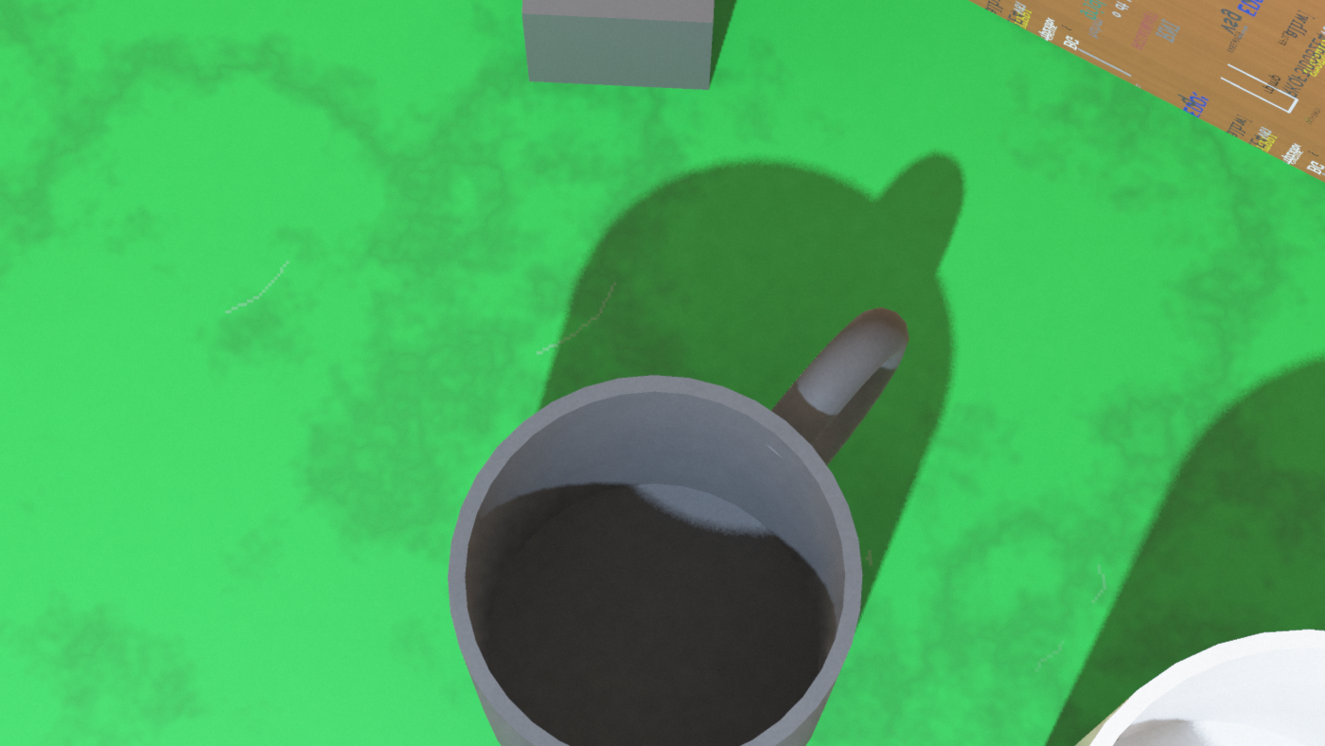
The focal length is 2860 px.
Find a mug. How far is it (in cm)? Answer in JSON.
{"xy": [669, 558], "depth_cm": 57.2}
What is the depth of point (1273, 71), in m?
0.562
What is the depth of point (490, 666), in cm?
56.6
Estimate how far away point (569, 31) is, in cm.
57.3
